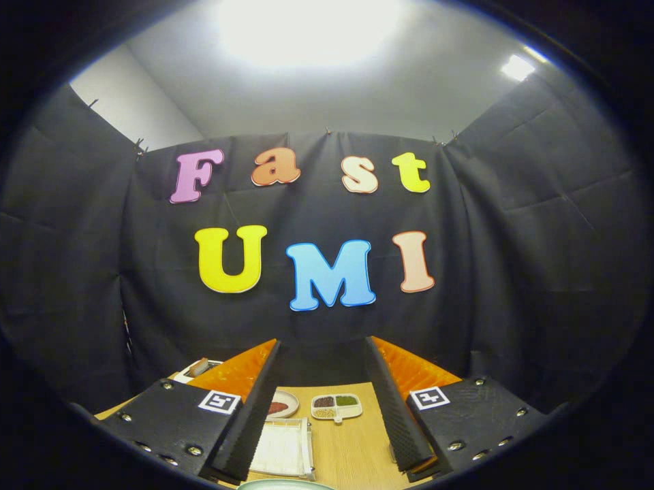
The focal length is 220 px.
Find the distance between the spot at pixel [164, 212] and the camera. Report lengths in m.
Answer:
0.842
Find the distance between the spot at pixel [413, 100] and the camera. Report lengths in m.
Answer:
1.875
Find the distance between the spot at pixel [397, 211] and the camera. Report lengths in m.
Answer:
1.037
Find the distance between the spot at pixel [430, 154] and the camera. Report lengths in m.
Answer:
1.213
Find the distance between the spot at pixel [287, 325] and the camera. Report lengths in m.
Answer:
0.803
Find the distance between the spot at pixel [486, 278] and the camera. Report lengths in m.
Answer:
0.834
